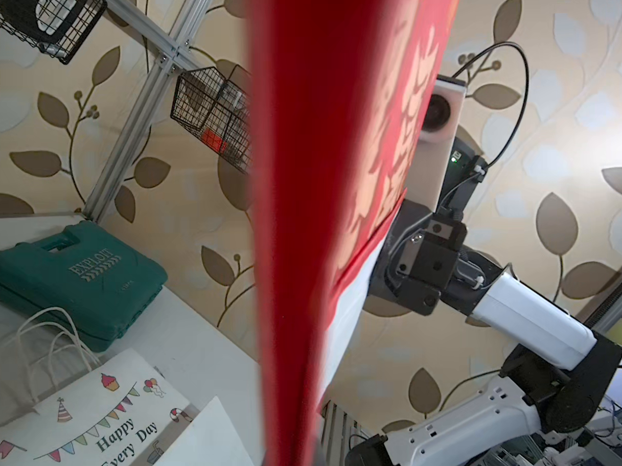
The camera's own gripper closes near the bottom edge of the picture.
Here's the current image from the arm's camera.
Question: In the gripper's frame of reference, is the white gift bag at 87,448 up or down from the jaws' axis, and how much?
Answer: Down by 24.7 cm.

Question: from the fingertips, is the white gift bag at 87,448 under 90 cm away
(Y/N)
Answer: Y.

